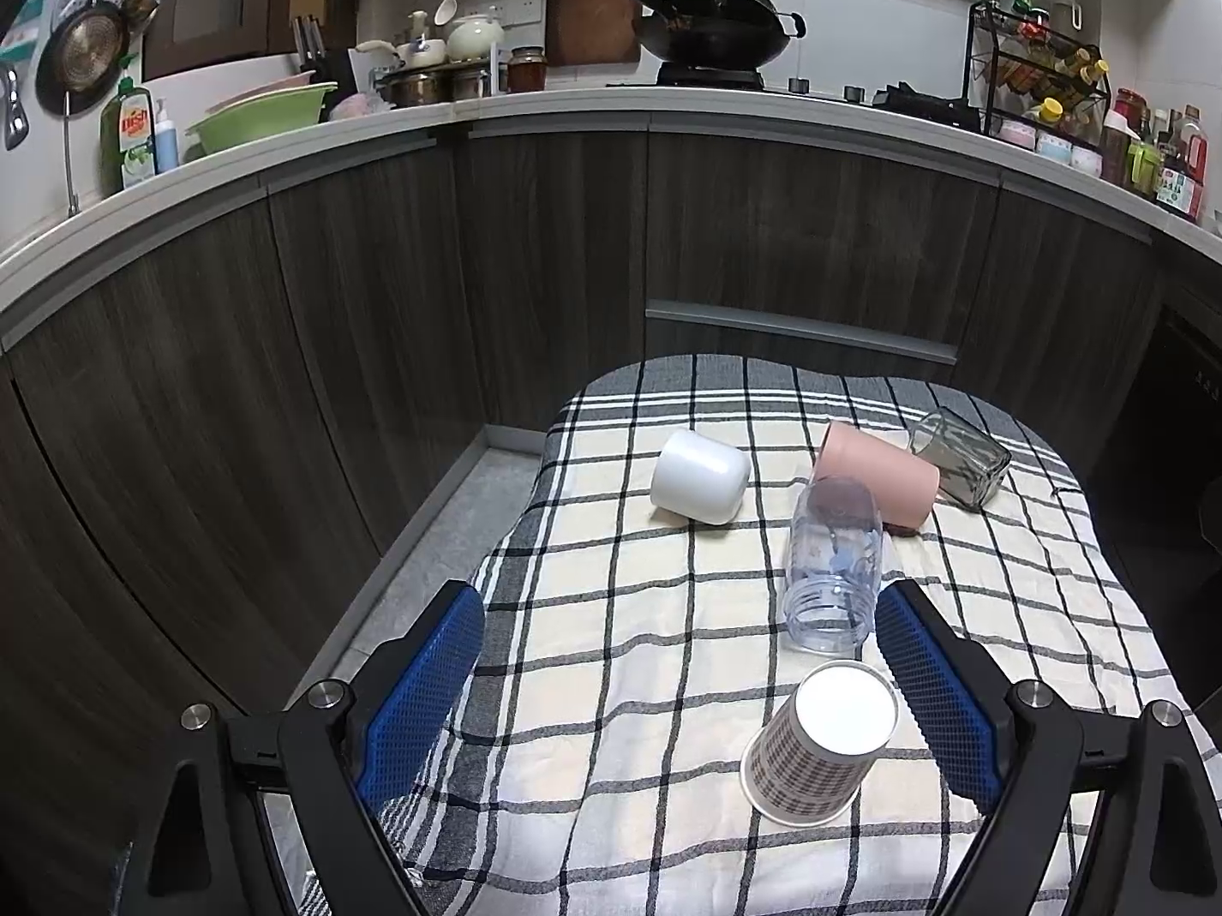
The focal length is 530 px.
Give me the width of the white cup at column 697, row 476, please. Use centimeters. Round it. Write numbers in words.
seven centimetres
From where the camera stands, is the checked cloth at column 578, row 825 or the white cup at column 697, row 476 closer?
the checked cloth
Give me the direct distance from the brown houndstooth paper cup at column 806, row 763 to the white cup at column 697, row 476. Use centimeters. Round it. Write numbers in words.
twenty-four centimetres
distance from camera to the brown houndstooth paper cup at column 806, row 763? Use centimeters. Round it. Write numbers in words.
twenty centimetres
